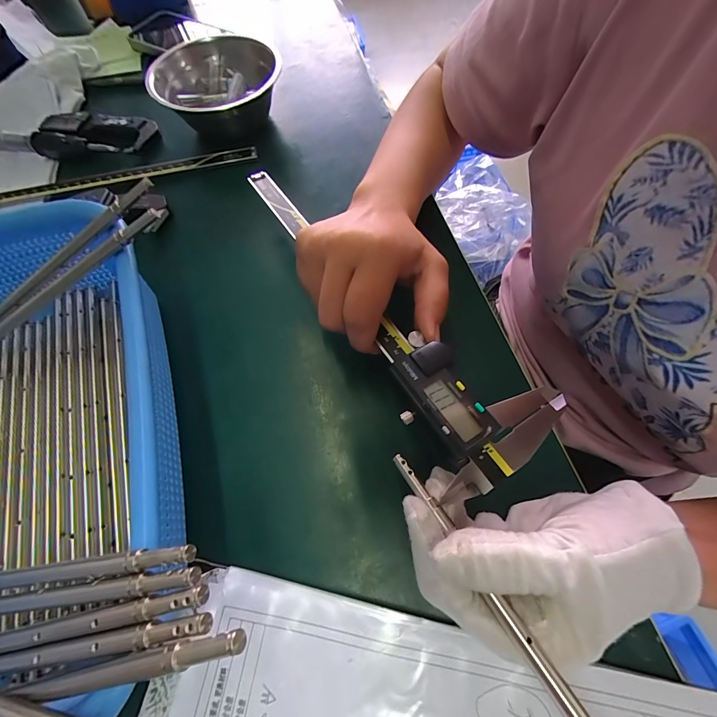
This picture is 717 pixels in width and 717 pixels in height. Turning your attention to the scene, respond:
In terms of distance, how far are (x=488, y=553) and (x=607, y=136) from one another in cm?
21.6

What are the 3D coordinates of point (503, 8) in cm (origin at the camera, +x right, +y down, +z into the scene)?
(8.7, -21.0, 19.9)

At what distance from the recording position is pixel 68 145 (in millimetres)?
323

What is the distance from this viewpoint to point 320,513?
0.679 ft

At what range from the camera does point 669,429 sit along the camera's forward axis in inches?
8.23

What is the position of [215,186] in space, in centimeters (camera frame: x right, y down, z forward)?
(-14.0, -16.8, 32.3)

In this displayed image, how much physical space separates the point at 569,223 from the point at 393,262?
0.393ft

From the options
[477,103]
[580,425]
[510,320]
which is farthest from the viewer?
[510,320]

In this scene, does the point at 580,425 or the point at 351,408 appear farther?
the point at 580,425

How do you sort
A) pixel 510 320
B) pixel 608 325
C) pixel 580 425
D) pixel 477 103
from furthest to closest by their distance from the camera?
pixel 510 320 → pixel 580 425 → pixel 477 103 → pixel 608 325

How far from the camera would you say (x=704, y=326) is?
0.17 m

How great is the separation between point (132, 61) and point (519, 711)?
675mm

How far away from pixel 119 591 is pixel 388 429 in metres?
0.15

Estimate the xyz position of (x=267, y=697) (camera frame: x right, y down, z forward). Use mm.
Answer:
(-46, 172, 168)

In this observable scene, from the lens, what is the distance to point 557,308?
237mm

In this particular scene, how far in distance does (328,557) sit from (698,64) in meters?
0.30

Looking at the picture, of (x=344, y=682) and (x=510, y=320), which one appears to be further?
(x=510, y=320)

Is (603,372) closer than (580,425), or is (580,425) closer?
(603,372)

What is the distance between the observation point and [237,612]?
180mm

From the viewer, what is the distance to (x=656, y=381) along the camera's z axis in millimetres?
192

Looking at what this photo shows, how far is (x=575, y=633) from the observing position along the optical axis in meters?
0.13

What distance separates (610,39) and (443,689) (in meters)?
0.33

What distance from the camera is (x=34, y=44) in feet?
1.21
